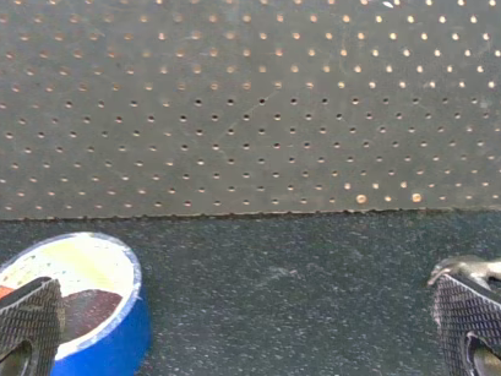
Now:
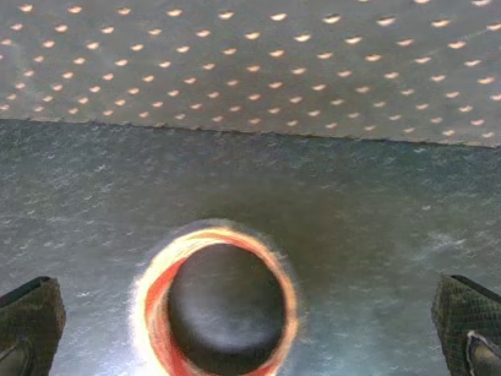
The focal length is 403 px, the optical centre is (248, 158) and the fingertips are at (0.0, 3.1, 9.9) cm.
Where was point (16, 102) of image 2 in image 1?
out of view
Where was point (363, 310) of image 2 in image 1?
[212, 327]
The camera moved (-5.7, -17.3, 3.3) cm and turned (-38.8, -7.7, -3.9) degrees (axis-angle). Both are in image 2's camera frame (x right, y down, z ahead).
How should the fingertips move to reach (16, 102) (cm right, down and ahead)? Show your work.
Same point in image 1: out of view, so can't triangulate
Depth by eye ≈ 28.3 cm
Right of the camera ≈ -16.5 cm
Down from the camera ≈ -4.0 cm
From the fingertips = (right, down, depth) - fingertips = (-16.5, -4.0, 28.3) - (0.0, 3.1, 9.9) = (-16.5, -7.1, 18.4) cm
Is that point where the fingertips would close? no
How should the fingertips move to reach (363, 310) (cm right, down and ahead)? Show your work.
Same point in image 1: (212, 327)
Lens distortion: small
Corrected for the turn = (212, 327) rotated by (38.8, 7.7, 3.9) degrees = (267, 41)
Parallax in y = 41 - 310 = -269 px
Pixels from centre = 41 - 158 = -117 px
Depth = (focal length × move down - pixels from centre × move ahead) / parallax = (403 × (-17.3) - (-117) × 3.3) / (-269) = (-6971.9 - (-386.1)) / (-269) = -6585.8 / (-269) = 24.5 cm
Right of the camera = (x - centre x) × depth / focal length = (363 - 248) × 24.5 / 403 = 7.0 cm
Down from the camera = (y - centre y) × depth / focal length = (310 - 158) × 24.5 / 403 = 9.2 cm
From the fingertips = (right, down, depth) - fingertips = (7.0, 9.2, 24.5) - (0.0, 3.1, 9.9) = (7.0, 6.1, 14.6) cm
Is that point where the fingertips would close? no
